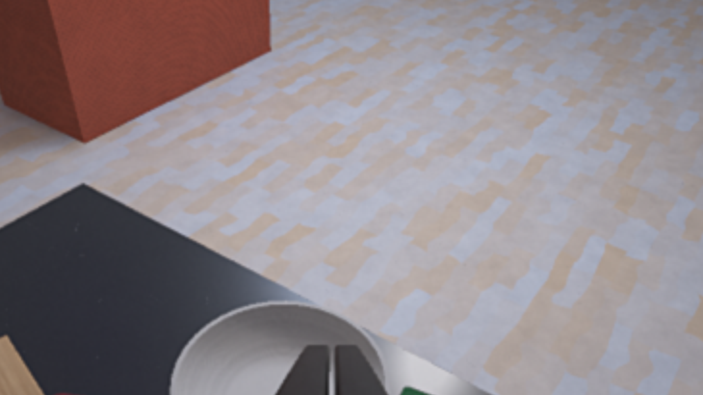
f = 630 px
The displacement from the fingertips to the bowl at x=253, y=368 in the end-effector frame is 5.5 cm left, 12.3 cm down and 25.6 cm forward.
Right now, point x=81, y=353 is 34.3 cm from the gripper tips.
